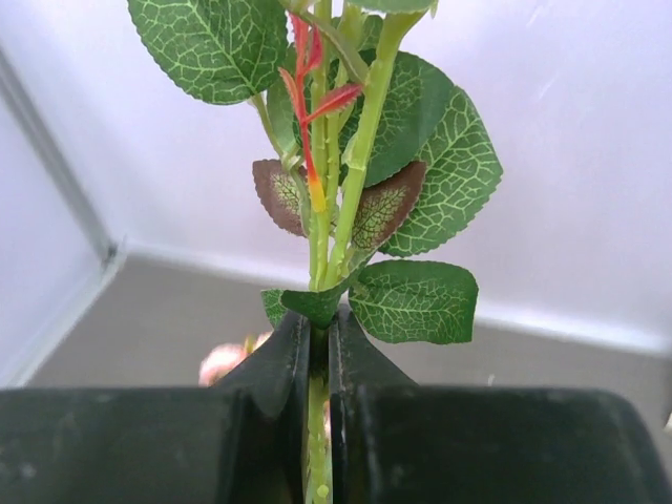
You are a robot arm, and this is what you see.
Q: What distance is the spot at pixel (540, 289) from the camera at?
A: Approximately 0.69m.
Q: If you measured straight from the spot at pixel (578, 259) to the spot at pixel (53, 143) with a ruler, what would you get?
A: Approximately 0.87m.
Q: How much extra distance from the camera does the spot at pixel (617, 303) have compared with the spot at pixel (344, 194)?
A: Approximately 0.55m.
